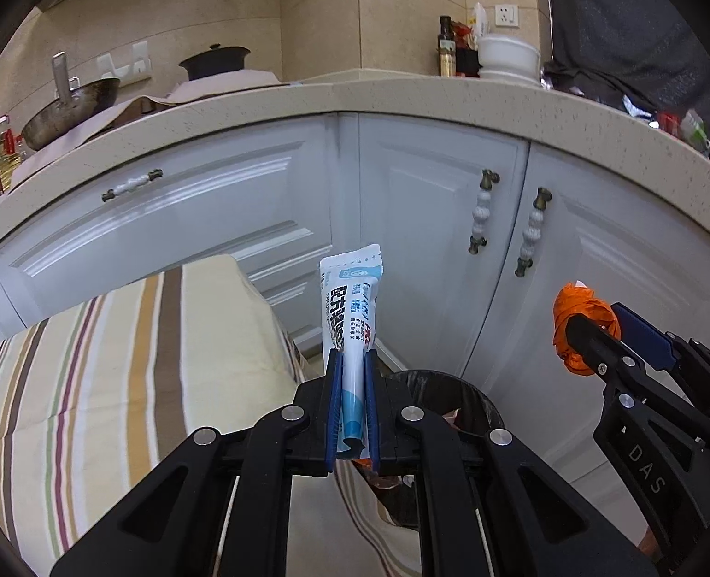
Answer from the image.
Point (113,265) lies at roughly 38.4 centimetres from the camera.
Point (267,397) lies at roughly 19.2 centimetres from the camera.
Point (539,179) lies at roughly 26.3 centimetres from the camera.
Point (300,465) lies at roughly 6.4 centimetres from the camera.
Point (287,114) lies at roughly 43.9 centimetres from the camera.
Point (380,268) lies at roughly 17.5 centimetres from the camera.
